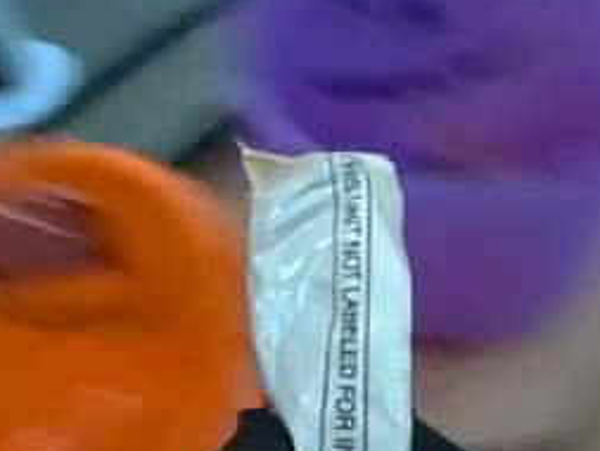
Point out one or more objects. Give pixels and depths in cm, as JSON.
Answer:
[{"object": "silver-white wrapped candy", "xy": [326, 305], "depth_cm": 9.5}]

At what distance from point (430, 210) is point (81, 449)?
0.184 meters

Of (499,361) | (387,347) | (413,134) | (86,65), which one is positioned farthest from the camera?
(86,65)

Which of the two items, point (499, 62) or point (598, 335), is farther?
point (499, 62)

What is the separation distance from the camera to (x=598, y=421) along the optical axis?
32.4 centimetres

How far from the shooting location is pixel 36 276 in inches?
11.73

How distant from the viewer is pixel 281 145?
0.857 feet

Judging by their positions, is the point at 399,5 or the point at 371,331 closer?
the point at 371,331

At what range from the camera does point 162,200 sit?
255 millimetres

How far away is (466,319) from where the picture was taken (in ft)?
1.004

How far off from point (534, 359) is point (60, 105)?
5.339 ft

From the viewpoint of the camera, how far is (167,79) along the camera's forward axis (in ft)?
5.939

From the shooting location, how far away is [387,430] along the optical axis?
8.6 centimetres

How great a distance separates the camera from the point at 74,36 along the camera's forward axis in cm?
195.5

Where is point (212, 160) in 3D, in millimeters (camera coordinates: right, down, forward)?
(-49, -35, 430)

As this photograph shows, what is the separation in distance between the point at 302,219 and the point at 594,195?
160mm

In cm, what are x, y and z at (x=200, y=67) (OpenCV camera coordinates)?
(-23.4, -36.1, 181.9)

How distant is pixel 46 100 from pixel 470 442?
1.641 meters
